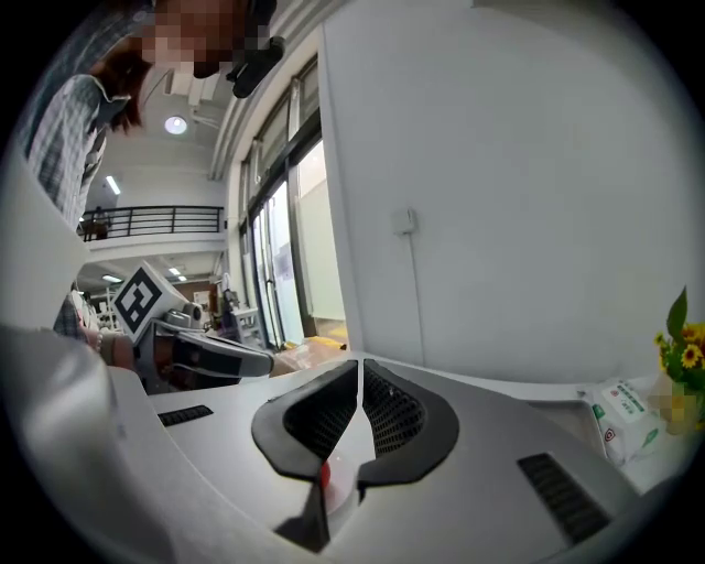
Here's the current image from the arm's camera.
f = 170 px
Measured from the camera, the spot at pixel (419, 257) is 0.560 m away.
The range offset of the spot at pixel (424, 136) beyond the spot at pixel (388, 427) is 0.392 m.
The photo places the spot at pixel (462, 304) at a depth of 0.478 m.
Looking through the camera, the spot at pixel (415, 237) is about 0.560 m away.
Out of the spot at pixel (203, 273) and the spot at pixel (432, 162), closest to the camera is the spot at pixel (432, 162).
The real-world distance between the spot at pixel (388, 427) and the spot at pixel (462, 304) is approximately 0.510 m.
